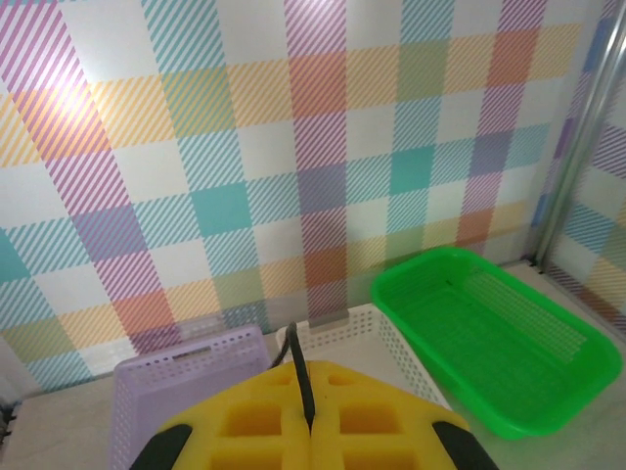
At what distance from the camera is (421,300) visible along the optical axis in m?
0.835

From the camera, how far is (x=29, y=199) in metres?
0.528

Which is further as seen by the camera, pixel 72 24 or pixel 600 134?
pixel 600 134

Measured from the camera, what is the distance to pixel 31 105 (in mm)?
470

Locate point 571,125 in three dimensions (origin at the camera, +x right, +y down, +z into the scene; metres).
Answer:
(0.539, -0.225, 0.775)

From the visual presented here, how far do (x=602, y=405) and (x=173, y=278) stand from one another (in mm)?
753

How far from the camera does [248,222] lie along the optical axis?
661mm

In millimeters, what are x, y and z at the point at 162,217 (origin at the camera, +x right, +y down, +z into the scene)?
(-228, -29, 605)

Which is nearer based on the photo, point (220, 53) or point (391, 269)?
point (220, 53)

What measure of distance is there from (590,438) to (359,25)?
0.712 meters

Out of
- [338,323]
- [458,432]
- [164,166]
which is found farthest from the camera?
[338,323]

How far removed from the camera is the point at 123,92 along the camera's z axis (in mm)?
494

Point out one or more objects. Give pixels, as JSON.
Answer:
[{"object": "thin black cable", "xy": [301, 376]}]

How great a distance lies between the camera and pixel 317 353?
0.736 m

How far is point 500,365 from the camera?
694 mm

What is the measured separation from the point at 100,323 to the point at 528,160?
0.892 meters

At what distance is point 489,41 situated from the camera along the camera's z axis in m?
0.619

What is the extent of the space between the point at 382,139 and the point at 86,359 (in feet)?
2.200
